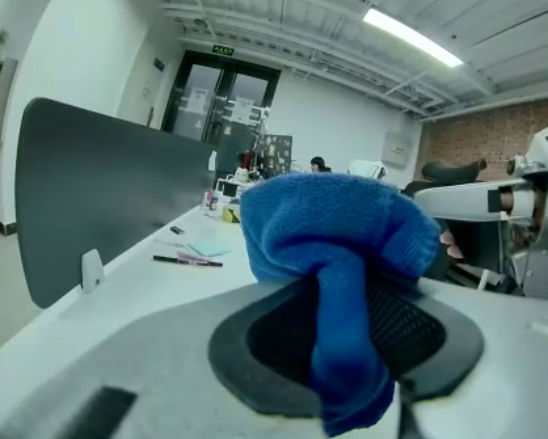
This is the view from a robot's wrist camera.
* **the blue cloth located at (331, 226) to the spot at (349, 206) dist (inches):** 0.5
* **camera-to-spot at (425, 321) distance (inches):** 2.2
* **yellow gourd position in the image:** Not in this picture
